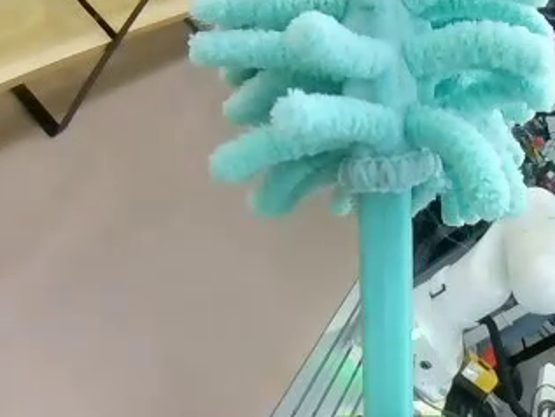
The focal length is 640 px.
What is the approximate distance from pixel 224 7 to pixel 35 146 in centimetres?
66.1

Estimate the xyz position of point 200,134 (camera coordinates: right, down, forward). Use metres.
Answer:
(-0.113, -0.109, 0.921)

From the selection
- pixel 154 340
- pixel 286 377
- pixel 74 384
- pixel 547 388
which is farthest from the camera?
pixel 547 388

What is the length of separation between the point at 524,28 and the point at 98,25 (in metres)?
0.611

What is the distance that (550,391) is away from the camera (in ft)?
4.115

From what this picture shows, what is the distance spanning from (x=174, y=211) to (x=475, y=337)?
0.699 meters

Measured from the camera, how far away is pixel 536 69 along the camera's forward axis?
107 millimetres

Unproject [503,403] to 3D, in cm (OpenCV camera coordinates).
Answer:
(46.1, 39.9, 120.3)

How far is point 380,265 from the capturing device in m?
0.116

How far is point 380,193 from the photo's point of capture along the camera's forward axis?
115 mm

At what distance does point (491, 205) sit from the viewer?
112 millimetres

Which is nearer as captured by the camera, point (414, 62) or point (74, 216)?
point (414, 62)

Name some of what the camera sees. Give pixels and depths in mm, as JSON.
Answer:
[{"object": "duster", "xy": [380, 21], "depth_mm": 110}]

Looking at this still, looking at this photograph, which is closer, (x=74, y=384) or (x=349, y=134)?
(x=349, y=134)

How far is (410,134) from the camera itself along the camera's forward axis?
0.365 feet

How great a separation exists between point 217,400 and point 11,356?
0.236 metres

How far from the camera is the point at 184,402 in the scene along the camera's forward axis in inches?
25.61

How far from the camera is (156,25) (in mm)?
719
